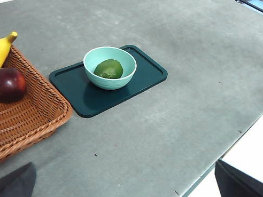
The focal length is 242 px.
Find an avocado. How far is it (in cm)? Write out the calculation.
Position in the image: (109, 69)
Endpoints: (95, 69), (122, 69)
Span in pixels = 122 - 95 = 27 px
True span: about 6.3 cm
Distance = focal length * true span / span in pixels = 242 * 6.3 / 27 = 56.5 cm
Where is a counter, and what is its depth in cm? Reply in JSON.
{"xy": [176, 136], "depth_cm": 50.4}
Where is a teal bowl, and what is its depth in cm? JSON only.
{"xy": [91, 72], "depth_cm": 56.6}
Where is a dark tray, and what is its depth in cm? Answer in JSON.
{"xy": [145, 73], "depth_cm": 62.4}
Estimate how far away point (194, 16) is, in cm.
87.9
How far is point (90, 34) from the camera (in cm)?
71.5
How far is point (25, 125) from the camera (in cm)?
46.3
